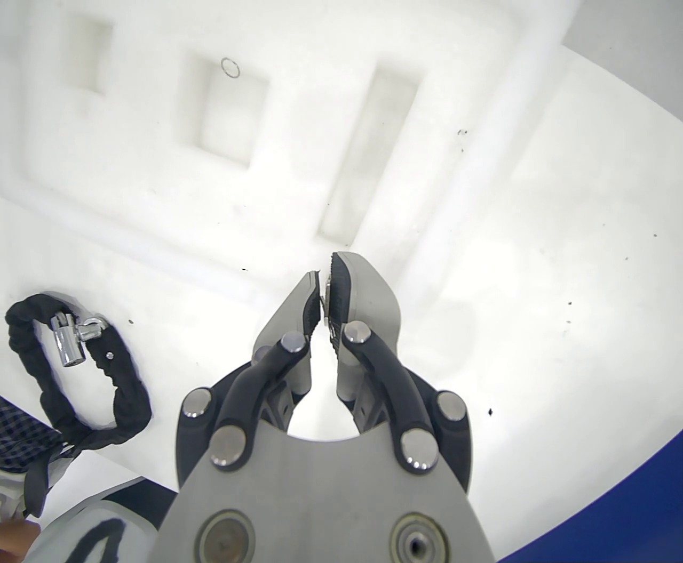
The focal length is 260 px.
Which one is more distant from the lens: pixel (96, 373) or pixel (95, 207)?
pixel (96, 373)
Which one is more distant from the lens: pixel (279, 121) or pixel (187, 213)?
pixel (187, 213)
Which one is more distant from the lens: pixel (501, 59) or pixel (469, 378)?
pixel (469, 378)
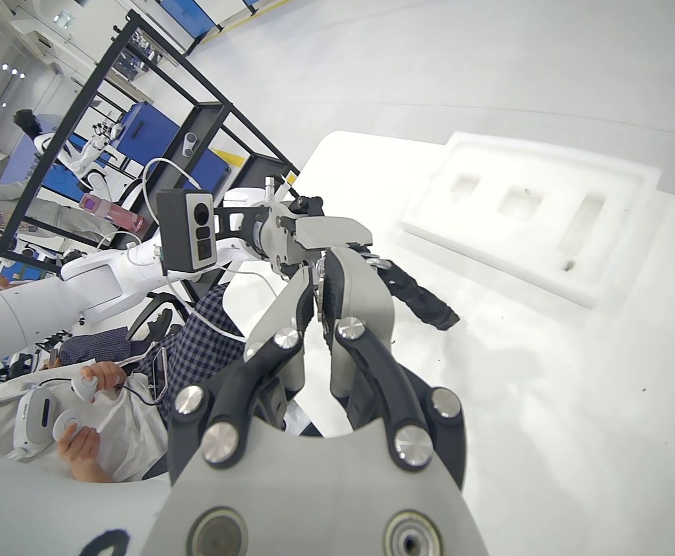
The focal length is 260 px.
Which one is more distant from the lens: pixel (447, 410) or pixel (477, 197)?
pixel (477, 197)
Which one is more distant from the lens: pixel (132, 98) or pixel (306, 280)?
pixel (132, 98)
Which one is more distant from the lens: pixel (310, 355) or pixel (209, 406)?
pixel (310, 355)
